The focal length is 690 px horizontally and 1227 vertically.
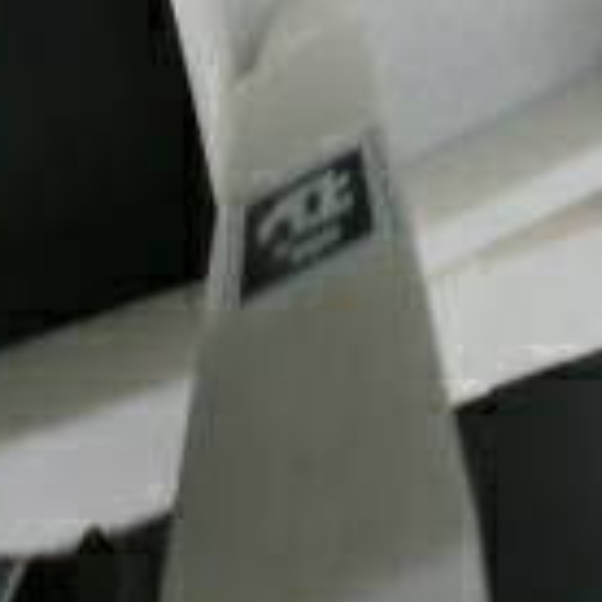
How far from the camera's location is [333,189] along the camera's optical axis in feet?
0.369

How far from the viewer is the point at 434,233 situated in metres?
0.169

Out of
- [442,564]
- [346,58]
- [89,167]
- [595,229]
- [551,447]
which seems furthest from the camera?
[551,447]

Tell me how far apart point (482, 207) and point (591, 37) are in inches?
1.86

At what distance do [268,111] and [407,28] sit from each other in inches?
2.83

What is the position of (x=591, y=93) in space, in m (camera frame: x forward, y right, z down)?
(0.180, 0.079, -0.032)

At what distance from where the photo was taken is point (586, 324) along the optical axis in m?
0.171

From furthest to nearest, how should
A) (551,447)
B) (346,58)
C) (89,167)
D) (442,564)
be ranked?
1. (551,447)
2. (89,167)
3. (346,58)
4. (442,564)

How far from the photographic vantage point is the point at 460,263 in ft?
0.561

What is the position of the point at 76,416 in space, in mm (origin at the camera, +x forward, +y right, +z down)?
(179, -56, 16)

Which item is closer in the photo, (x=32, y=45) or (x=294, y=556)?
(x=294, y=556)

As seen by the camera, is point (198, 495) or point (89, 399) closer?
point (198, 495)

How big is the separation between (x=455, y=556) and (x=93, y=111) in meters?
0.150

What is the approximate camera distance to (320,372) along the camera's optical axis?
3.35 inches

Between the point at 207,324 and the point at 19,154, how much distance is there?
11.2 centimetres

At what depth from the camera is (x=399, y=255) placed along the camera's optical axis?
94mm

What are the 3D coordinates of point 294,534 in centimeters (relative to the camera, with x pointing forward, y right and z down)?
(7.1, -0.1, 1.3)

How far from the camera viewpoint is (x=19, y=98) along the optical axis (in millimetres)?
188

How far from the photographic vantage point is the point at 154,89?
18.8 centimetres

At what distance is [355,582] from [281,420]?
0.020m

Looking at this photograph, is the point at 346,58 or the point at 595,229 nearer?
the point at 346,58

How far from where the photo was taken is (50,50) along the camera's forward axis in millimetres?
185

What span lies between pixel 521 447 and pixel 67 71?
14.9 centimetres
